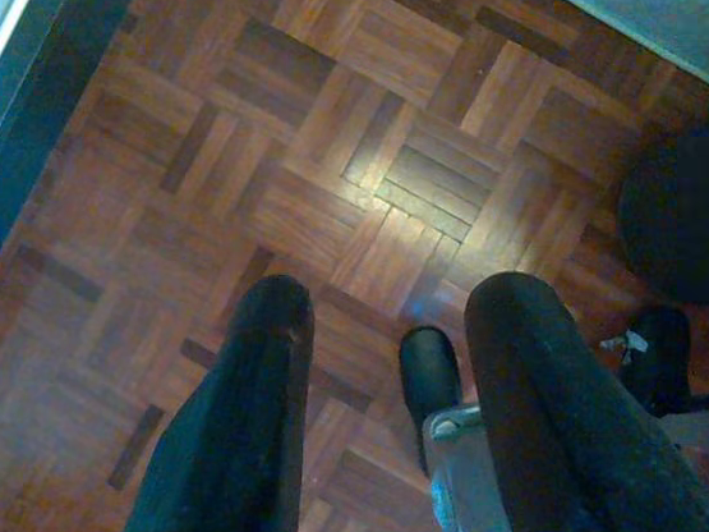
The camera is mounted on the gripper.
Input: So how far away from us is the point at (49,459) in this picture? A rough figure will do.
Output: 64 centimetres from the camera.
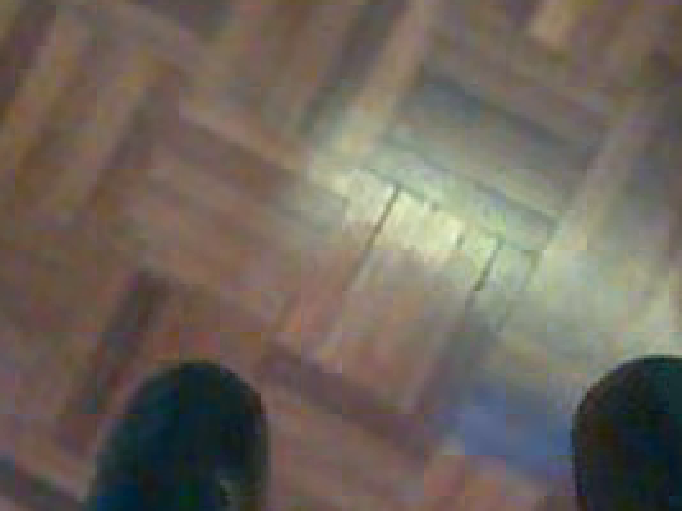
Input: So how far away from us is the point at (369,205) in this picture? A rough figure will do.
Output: 64 centimetres from the camera.
